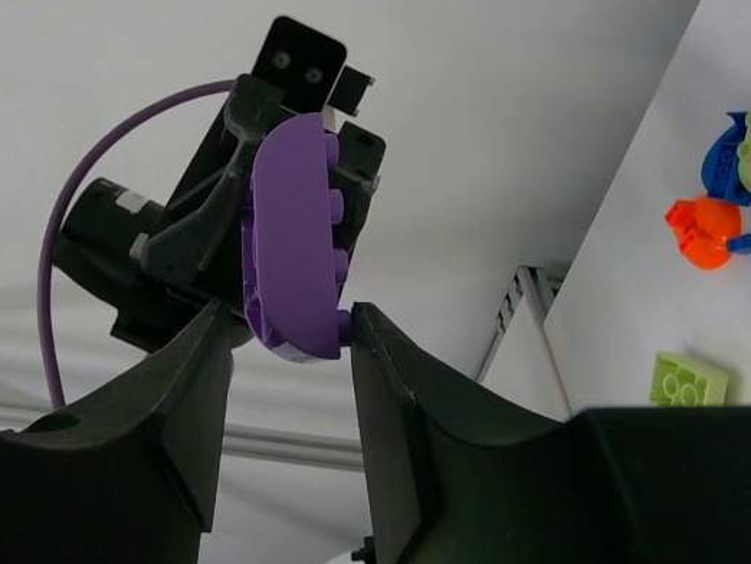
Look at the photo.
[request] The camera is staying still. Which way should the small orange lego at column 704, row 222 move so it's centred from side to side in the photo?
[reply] left
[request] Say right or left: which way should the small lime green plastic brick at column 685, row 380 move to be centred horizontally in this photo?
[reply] left
